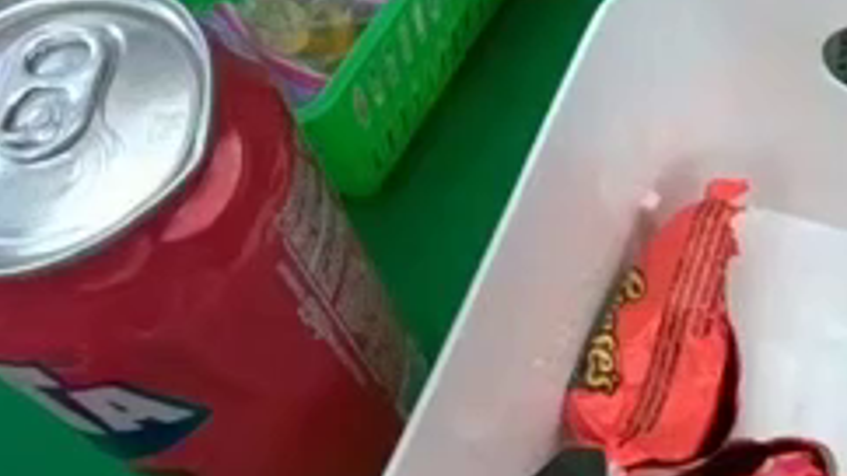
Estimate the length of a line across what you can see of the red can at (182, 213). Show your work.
True size ≈ 6.1 cm
Endpoints: (46, 408), (271, 87)
Apparent size = √((271 − 46)² + (408 − 87)²) = 392 px
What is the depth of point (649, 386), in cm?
23.8
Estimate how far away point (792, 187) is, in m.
0.269
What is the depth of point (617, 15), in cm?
21.6
